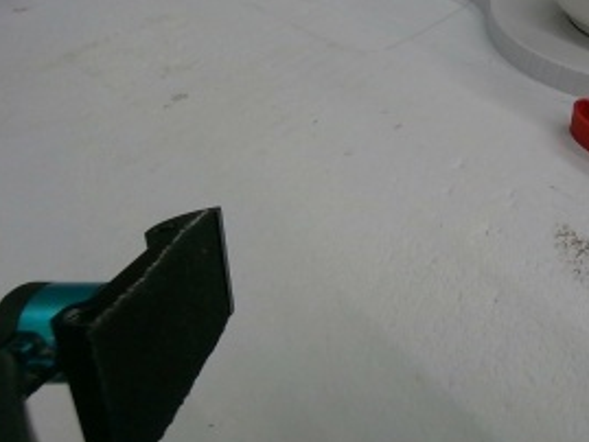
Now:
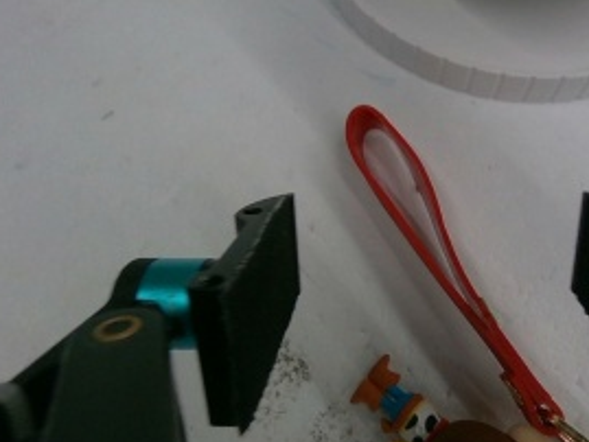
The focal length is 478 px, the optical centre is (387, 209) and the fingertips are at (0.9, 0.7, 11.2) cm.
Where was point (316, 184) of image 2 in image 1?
[553, 152]
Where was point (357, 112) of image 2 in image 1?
[581, 102]
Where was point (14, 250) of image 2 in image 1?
[359, 195]
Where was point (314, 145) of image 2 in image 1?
[541, 134]
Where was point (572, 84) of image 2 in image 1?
out of view
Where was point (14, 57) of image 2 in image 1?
[324, 102]
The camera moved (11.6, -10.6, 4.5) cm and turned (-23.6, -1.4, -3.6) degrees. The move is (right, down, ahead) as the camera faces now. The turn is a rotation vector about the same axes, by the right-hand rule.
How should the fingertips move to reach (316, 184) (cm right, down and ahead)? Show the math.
Same point in image 1: (553, 152)
Lens distortion: small
With the camera's turn undone = (553, 152) rotated by (23.6, 1.4, 3.6) degrees = (602, -59)
Shift in x = 602 - 316 = 286 px
Pixels from centre = 602 - 387 = 215 px
Depth = (focal length × move right - pixels from centre × move ahead) / shift = (478 × 11.6 - 215 × 4.5) / 286 = (5544.8 - 967.5) / 286 = 4577.3 / 286 = 16.0 cm
Right of the camera = (x - centre x) × depth / focal length = (316 - 387) × 16.0 / 478 = -2.4 cm
Down from the camera = (y - centre y) × depth / focal length = (184 - 209) × 16.0 / 478 = -0.8 cm
From the fingertips = (right, down, depth) - fingertips = (-2.4, -0.8, 16.0) - (0.9, 0.7, 11.2) = (-3.3, -1.5, 4.8) cm
If I closed now, would that point be between the fingertips? no
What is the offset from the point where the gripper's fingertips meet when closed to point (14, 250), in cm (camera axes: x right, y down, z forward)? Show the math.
Same point in image 1: (359, 195)
Lens distortion: small
With the camera's turn undone = (359, 195) rotated by (23.6, 1.4, 3.6) degrees = (376, -18)
Shift in x = 376 - 14 = 362 px
Pixels from centre = 376 - 387 = -11 px
Depth = (focal length × move right - pixels from centre × move ahead) / shift = (478 × 11.6 - (-11) × 4.5) / 362 = (5544.8 - (-49.5)) / 362 = 5594.3 / 362 = 15.5 cm
Right of the camera ≈ -12.3 cm
Down from the camera ≈ 1.3 cm
From the fingertips = (right, down, depth) - fingertips = (-12.3, 1.3, 15.5) - (0.9, 0.7, 11.2) = (-13.2, 0.6, 4.3) cm
If I closed now, would that point be between the fingertips? no
